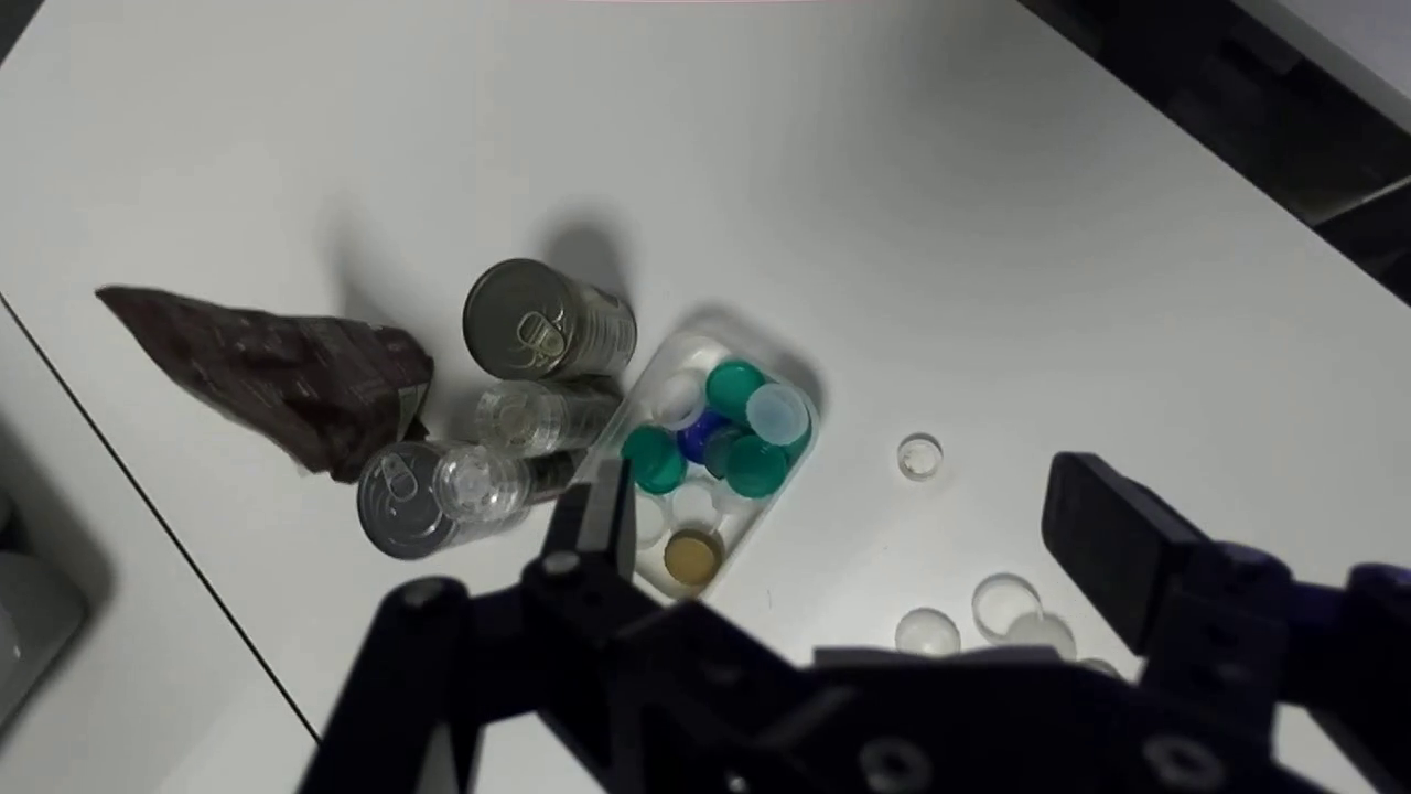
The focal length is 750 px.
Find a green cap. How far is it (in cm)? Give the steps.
Location: (648, 448)
Opposite edges: (637, 427), (671, 490)
Span in pixels = √((671 − 637)² + (490 − 427)²) = 72 px
True span ≈ 4.9 cm
Distance from the camera = focal length × true span ÷ span in pixels = 750 × 4.9 ÷ 72 = 51.0 cm
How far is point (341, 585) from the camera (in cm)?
60.8
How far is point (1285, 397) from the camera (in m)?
0.436
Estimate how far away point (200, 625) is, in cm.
64.9
